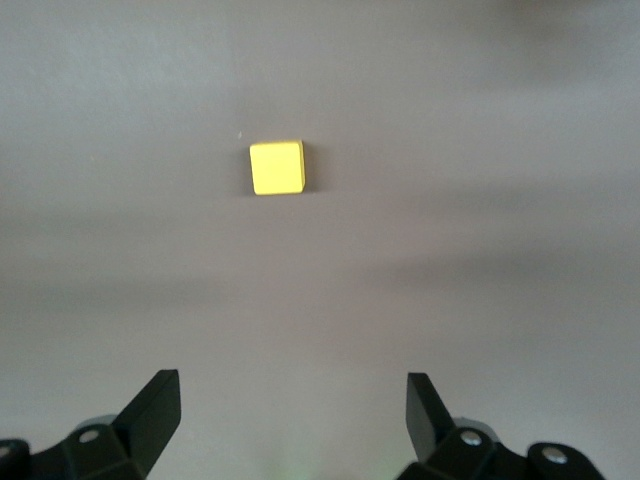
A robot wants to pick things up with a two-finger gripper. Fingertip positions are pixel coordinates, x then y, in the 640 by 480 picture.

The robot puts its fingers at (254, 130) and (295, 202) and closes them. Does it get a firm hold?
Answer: Yes

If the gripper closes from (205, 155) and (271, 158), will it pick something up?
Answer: No

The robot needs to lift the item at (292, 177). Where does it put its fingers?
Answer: [[248, 166], [313, 165]]

